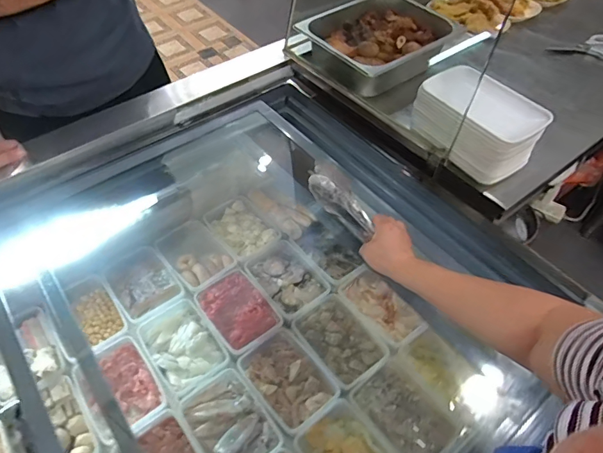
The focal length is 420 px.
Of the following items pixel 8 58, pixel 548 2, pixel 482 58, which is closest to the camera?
pixel 8 58

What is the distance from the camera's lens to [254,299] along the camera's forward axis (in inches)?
35.48

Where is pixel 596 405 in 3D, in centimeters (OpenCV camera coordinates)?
(18.2, 11.1, 27.7)

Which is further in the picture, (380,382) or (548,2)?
(548,2)

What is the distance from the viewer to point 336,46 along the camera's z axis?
3.427 feet

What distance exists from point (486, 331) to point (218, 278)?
1.856 ft

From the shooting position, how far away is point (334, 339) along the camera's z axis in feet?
2.949

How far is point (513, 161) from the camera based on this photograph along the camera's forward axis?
2.579 ft

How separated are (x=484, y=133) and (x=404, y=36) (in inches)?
16.39

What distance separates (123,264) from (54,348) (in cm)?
22.9

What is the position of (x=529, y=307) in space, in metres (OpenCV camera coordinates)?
(0.259, 0.092, 0.505)

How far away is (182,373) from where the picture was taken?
2.710 ft

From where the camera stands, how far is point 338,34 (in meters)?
1.057

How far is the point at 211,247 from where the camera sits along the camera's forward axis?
41.82 inches

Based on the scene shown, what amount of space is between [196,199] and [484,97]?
660 millimetres

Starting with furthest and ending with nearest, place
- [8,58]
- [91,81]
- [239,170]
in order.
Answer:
[239,170], [91,81], [8,58]

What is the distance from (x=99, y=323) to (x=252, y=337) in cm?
33.9

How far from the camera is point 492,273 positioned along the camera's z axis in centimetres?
77.6

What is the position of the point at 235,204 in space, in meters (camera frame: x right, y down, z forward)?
(-0.175, -0.058, 1.098)

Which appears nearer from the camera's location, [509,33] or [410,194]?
[410,194]

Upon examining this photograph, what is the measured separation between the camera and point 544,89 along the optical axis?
108.6 centimetres

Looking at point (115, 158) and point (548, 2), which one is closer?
point (115, 158)

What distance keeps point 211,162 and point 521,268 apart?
67.0 centimetres
